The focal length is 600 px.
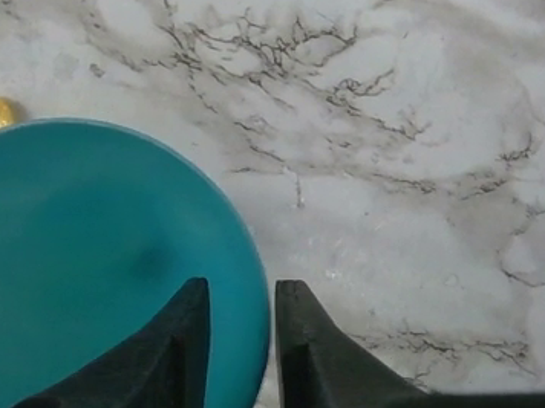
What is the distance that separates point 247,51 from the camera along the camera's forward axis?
293 mm

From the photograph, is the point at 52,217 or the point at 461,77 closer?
the point at 52,217

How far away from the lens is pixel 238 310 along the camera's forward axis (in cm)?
13.0

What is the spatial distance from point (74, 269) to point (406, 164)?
0.648ft

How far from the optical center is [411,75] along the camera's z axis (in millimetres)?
297

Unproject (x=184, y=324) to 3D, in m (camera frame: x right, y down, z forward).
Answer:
(-0.016, 0.022, 0.110)

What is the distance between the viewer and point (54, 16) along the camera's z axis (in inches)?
11.31

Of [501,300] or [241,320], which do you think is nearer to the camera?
[241,320]

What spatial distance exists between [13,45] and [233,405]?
229 millimetres

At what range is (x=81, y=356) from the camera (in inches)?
5.52

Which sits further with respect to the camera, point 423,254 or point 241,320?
point 423,254

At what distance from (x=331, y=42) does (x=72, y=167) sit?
19.4 centimetres

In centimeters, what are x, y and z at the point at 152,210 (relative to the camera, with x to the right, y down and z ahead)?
(-2.6, 0.1, 13.3)

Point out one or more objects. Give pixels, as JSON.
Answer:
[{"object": "teal wine glass", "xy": [71, 274]}]

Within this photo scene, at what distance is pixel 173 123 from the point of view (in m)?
0.291

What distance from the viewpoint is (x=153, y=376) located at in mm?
86

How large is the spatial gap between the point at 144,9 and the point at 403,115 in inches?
5.32

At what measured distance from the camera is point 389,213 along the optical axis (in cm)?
29.6
